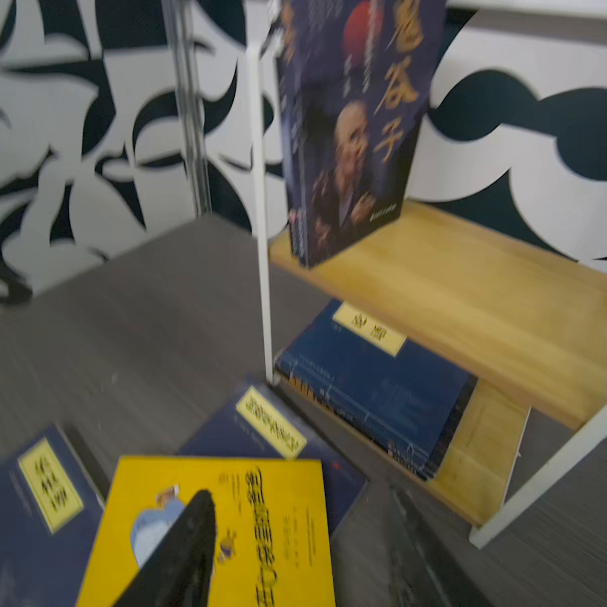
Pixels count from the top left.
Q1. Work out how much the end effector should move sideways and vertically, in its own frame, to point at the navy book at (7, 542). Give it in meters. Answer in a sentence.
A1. It's 0.270 metres left and 0.238 metres down in the gripper's frame.

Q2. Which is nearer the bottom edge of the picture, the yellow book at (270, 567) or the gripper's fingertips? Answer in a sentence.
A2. The yellow book at (270, 567) is closer to the bottom edge than the gripper's fingertips.

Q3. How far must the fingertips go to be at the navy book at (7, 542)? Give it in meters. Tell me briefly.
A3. approx 0.383 metres

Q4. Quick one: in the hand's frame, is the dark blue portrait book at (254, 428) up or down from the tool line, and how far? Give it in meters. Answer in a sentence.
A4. Go 0.216 metres down.

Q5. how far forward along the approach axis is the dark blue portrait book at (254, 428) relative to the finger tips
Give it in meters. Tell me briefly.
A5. Roughly 0.240 metres ahead of the tips.

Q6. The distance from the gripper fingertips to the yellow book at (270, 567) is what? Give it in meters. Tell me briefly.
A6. 0.275 metres from the fingertips.

